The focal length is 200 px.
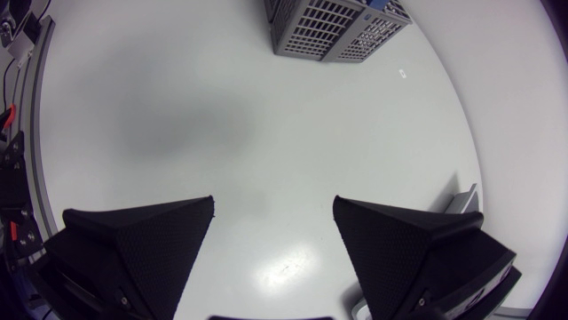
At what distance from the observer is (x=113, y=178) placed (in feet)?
0.55

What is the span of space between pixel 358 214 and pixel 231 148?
158 millimetres

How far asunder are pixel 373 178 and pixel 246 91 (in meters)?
0.20

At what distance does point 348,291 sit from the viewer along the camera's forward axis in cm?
21.0

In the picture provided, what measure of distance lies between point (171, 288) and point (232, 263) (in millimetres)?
145

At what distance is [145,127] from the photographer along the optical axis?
7.39 inches

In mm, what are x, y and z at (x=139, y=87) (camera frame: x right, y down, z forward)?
(-162, -74, 192)

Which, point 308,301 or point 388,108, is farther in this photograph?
point 388,108

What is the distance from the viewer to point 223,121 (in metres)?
0.21

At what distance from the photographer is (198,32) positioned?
0.22 m

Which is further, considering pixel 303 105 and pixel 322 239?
pixel 303 105

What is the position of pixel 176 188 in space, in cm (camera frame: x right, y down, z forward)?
(-10.2, 3.9, 18.7)

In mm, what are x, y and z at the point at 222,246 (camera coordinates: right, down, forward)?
(-56, 100, 187)

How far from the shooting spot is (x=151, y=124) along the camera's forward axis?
7.49 inches

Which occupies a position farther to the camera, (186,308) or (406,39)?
(406,39)

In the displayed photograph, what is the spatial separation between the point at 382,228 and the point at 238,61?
0.759 feet

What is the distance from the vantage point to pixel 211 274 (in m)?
0.18

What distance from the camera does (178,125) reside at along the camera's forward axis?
198 millimetres

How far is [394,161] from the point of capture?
0.26 m

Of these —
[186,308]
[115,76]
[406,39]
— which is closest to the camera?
[186,308]

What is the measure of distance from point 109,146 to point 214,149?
0.422 ft

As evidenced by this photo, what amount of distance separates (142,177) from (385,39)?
0.34m

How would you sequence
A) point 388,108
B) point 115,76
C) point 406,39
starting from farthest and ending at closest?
1. point 406,39
2. point 388,108
3. point 115,76
